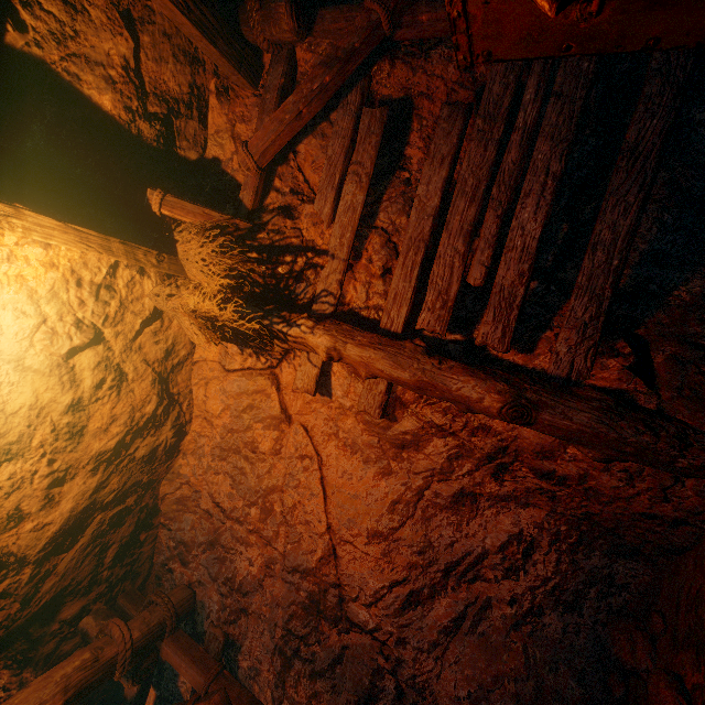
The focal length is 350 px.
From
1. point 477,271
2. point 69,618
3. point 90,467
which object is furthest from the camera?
point 69,618

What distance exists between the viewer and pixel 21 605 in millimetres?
3057

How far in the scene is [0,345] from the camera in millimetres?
2559

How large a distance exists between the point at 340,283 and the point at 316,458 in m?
1.84

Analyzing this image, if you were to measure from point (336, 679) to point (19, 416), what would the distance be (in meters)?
3.70

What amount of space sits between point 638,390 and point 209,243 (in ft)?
10.9

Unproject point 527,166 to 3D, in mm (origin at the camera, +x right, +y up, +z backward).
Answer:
(1526, 1622, -3080)

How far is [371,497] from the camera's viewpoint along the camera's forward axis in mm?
3369

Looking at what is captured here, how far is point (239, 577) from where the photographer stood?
4.02 m

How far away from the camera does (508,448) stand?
2711 millimetres

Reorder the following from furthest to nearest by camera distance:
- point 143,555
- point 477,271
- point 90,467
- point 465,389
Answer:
point 143,555 → point 90,467 → point 477,271 → point 465,389

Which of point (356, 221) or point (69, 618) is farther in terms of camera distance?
point (69, 618)

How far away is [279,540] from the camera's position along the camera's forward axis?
12.4 feet

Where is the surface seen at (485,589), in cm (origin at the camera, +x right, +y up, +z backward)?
(117, -209, -310)

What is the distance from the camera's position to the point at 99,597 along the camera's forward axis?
12.8 feet

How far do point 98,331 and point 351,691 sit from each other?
4.10m

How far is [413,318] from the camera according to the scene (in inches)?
124

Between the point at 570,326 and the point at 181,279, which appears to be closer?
the point at 570,326

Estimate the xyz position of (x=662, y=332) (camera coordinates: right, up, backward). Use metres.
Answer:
(2.07, 0.14, -2.36)

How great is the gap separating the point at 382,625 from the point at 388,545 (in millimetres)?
743

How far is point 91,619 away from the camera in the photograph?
3785 mm

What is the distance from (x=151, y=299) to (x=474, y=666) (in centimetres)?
434

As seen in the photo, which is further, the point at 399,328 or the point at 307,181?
the point at 307,181
